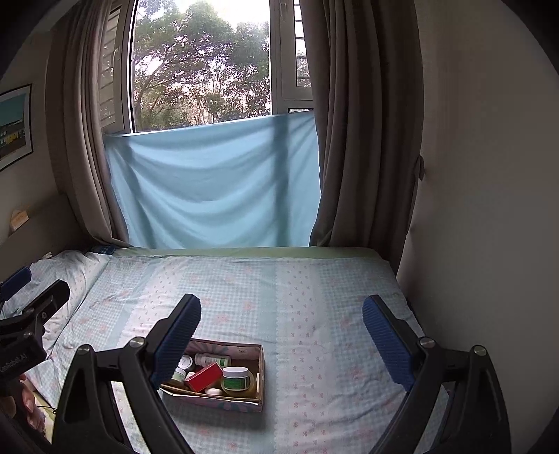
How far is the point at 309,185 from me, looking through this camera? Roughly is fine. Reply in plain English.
The point at 309,185 has a depth from the camera of 112cm.
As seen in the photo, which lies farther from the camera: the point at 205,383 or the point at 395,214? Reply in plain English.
Seen from the camera, of the point at 205,383 and the point at 395,214 the further one is the point at 395,214.
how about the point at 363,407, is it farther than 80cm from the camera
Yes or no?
No.
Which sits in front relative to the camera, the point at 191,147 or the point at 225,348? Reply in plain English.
Depth-wise, of the point at 191,147 and the point at 225,348, the nearer is the point at 225,348.
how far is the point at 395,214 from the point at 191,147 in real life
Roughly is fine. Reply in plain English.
The distance separating the point at 191,147 and the point at 395,214 is roughly 110cm.
